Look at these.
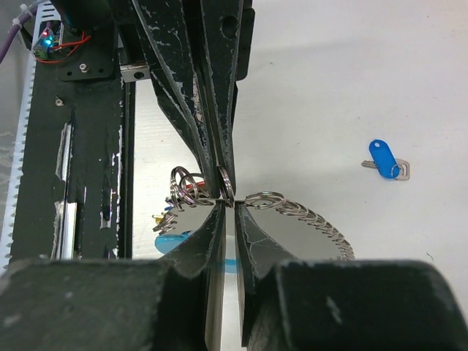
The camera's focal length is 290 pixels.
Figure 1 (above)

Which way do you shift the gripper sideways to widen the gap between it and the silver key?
left
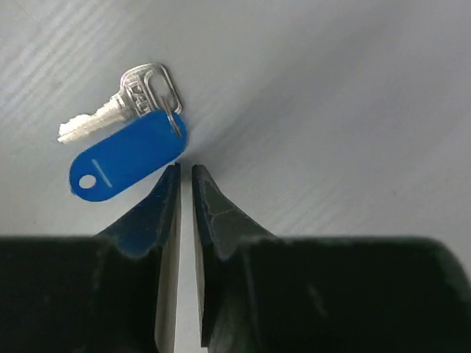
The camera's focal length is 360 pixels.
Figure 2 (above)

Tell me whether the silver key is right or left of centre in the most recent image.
left
